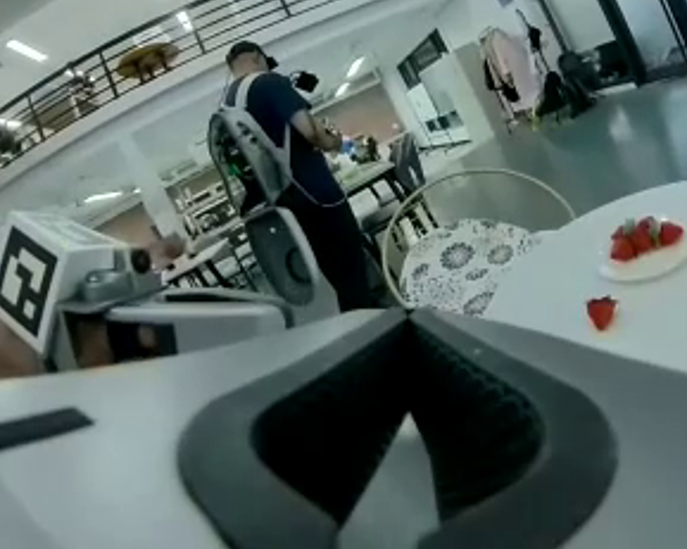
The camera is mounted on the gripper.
distance from the spot at pixel column 633, row 250 to the spot at pixel column 512, row 108?
a. 1217 centimeters b. 466 centimeters c. 753 centimeters d. 288 centimeters
Answer: b.
distance the spot at pixel column 186, row 70 and the spot at pixel column 555, row 5
a. 247 centimeters b. 499 centimeters c. 122 centimeters d. 61 centimeters
Answer: b.
Is the spot at pixel column 512, row 108 or the spot at pixel column 633, row 250 the nearer one?
a. the spot at pixel column 512, row 108 b. the spot at pixel column 633, row 250
Answer: b.
Which one's nearer, the spot at pixel column 662, row 153 or the spot at pixel column 555, row 5?
a. the spot at pixel column 555, row 5 b. the spot at pixel column 662, row 153
Answer: b.
In this picture, how far from the camera is the spot at pixel column 673, row 1?
a. 184 centimeters b. 94 centimeters
Answer: a.
Please identify which of the spot at pixel column 186, row 70 and the spot at pixel column 616, row 160 is nearest the camera.
a. the spot at pixel column 186, row 70 b. the spot at pixel column 616, row 160
Answer: b.
